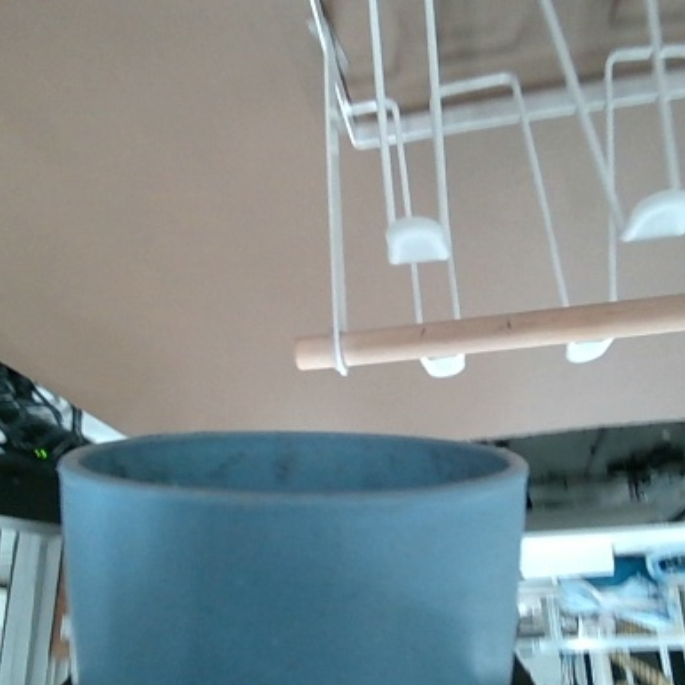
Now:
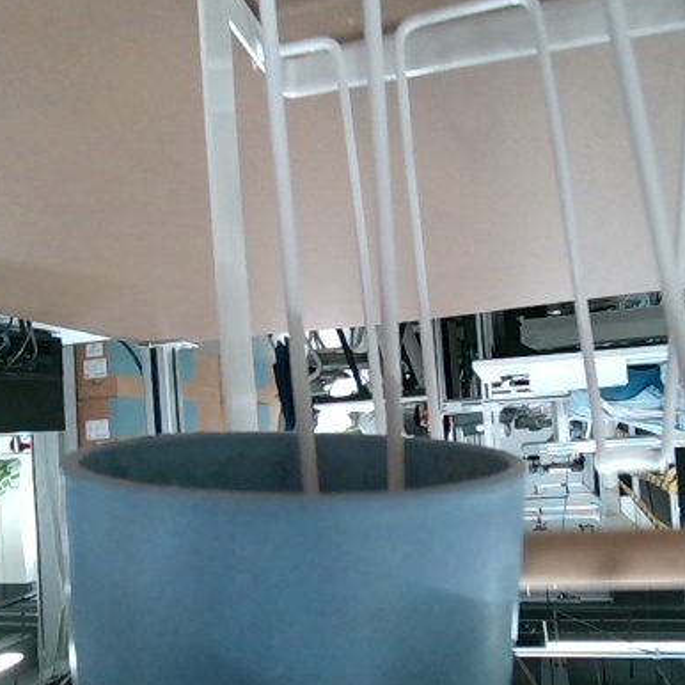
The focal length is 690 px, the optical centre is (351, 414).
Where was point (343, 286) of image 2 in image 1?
[360, 385]
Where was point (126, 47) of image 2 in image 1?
[260, 104]
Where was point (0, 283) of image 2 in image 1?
[80, 351]
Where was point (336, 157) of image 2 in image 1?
[376, 220]
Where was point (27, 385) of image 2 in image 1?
hidden
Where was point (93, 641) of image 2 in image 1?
on the gripper
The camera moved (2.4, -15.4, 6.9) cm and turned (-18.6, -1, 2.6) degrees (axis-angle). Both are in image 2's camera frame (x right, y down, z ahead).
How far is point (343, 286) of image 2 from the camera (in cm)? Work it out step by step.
In image 1: (360, 385)
Lens distortion: small
With the camera's turn undone = (360, 385) rotated by (18.6, 1, -2.6) degrees = (366, 148)
Parallax in y = 148 - 286 = -138 px
Pixels from centre = 148 - 414 = -266 px
Depth = (focal length * move down - pixels from centre * move ahead) / parallax = (690 * (-15.4) - (-266) * 6.9) / (-138) = (-10626 - (-1835.4)) / (-138) = -8790.6 / (-138) = 63.7 cm
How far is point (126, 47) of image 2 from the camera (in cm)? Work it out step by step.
In image 1: (260, 104)
Lens distortion: small
With the camera's turn undone = (260, 104) rotated by (18.6, 1, -2.6) degrees = (229, -217)
Parallax in y = -217 - 47 = -264 px
Pixels from centre = -217 - 414 = -631 px
Depth = (focal length * move down - pixels from centre * move ahead) / parallax = (690 * (-15.4) - (-631) * 6.9) / (-264) = (-10626 - (-4353.9)) / (-264) = -6272.1 / (-264) = 23.8 cm
